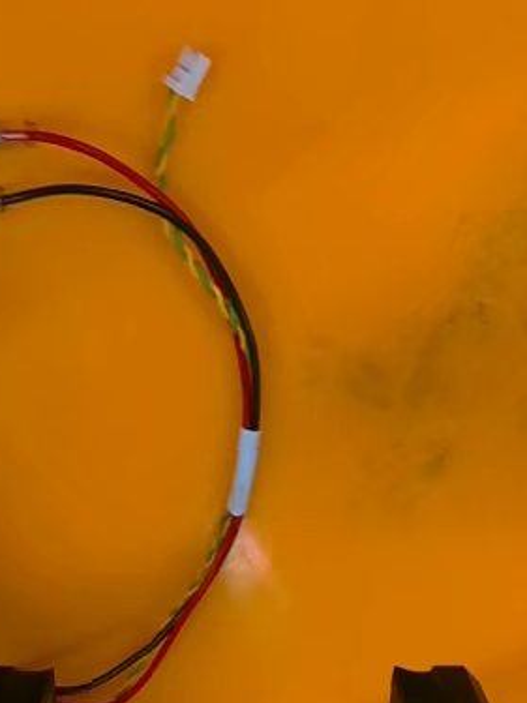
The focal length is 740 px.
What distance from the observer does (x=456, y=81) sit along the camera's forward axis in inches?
5.45

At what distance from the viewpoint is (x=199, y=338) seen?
0.523 ft

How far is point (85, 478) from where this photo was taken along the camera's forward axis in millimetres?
175

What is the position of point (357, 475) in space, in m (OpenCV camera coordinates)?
(0.022, 0.029, 0.177)

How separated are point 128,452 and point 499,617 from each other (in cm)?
10.7

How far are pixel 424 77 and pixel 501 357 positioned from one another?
0.063 m

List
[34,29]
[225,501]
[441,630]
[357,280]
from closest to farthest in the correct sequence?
[34,29]
[357,280]
[225,501]
[441,630]

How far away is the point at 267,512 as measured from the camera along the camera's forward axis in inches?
7.11

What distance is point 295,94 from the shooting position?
13.8cm

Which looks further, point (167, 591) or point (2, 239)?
point (167, 591)

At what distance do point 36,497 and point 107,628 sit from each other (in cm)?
4.5

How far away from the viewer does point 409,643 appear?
202mm

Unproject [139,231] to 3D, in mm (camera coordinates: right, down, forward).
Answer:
(-25, -24, 148)

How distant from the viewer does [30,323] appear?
0.513 feet

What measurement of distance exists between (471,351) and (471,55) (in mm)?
61

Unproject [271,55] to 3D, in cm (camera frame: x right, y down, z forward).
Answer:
(0.1, -5.5, 13.5)

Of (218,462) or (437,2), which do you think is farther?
(218,462)

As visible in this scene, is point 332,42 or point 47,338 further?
point 47,338

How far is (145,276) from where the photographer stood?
0.153 metres

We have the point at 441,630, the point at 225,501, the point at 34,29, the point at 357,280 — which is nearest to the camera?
the point at 34,29

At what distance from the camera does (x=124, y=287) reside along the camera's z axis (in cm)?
15.3

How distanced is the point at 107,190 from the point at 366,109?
5.2 centimetres
